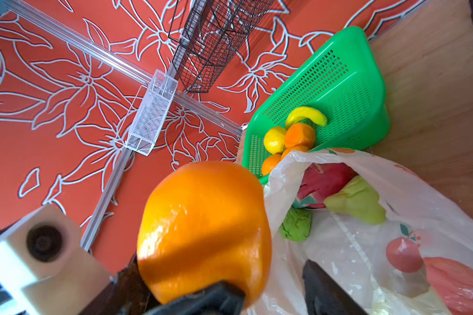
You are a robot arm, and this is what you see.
With the gripper as reference, the dragon fruit at (324,180) sits to the right.
The forward distance from the fingertips along the gripper's pointing direction to the bumpy green fruit at (295,225) is 24.4 cm.
Relative to the jaws, the side-to-side position of the bumpy green fruit at (295,225) is 15.3 cm right.
